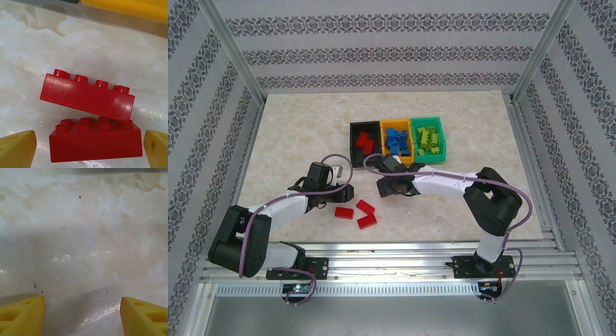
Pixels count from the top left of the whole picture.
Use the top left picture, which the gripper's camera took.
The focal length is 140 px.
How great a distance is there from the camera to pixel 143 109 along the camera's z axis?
4.82 inches

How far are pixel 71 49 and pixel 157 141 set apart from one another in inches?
3.88

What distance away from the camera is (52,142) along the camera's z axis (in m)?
0.095

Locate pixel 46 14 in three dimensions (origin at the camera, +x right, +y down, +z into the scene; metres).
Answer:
(-0.035, -0.065, 0.130)

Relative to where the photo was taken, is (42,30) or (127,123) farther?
(42,30)

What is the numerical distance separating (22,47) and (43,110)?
0.062 meters

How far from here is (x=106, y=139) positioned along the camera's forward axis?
0.092 meters

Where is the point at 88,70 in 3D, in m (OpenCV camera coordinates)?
(0.004, -0.013, 0.126)

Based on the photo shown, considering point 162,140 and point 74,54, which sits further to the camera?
point 74,54

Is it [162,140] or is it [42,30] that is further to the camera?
[42,30]

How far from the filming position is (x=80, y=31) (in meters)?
0.127

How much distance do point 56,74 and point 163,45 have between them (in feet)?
0.324

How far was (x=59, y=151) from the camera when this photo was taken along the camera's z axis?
9.5 centimetres

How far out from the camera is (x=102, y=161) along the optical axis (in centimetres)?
12.4

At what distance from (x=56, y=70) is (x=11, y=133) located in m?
0.078

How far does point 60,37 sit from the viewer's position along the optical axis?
0.128 m

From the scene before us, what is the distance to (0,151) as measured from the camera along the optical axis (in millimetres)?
69
